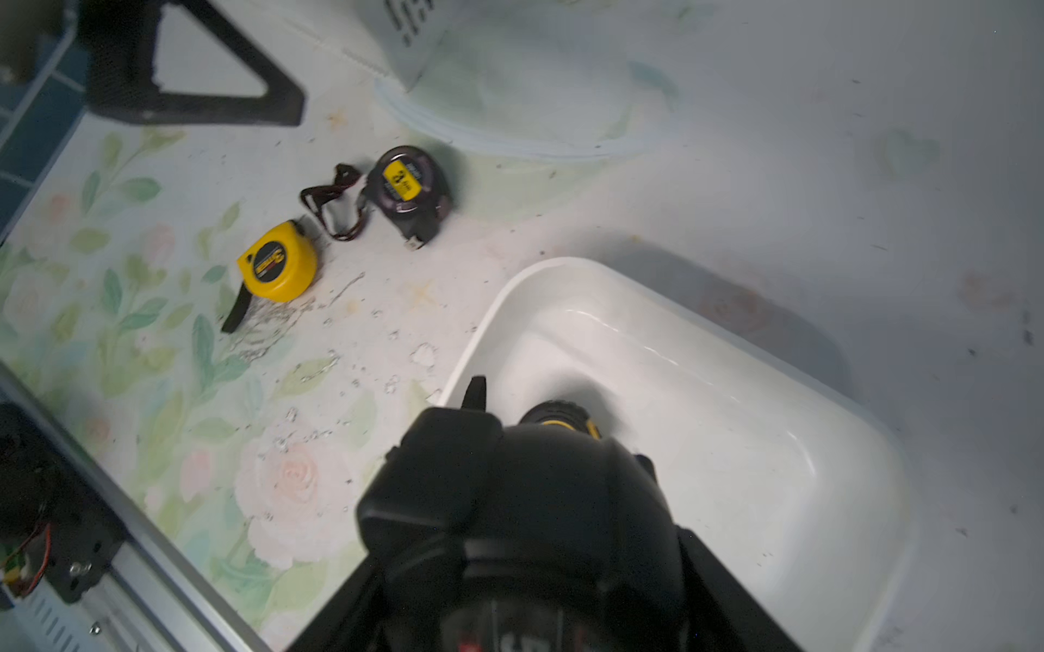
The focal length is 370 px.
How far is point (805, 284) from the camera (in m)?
0.26
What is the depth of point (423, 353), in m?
0.30
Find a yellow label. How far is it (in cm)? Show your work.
Position in the image: (404, 182)
Edge pixels: (389, 164), (415, 196)
Span in pixels = sqrt((415 - 389)^2 + (196 - 164)^2) = 41 px
Actual span: about 3.3 cm
Distance from the camera = focal length * actual span / span in pixels = 370 * 3.3 / 41 = 29.8 cm
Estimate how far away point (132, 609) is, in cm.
31.5
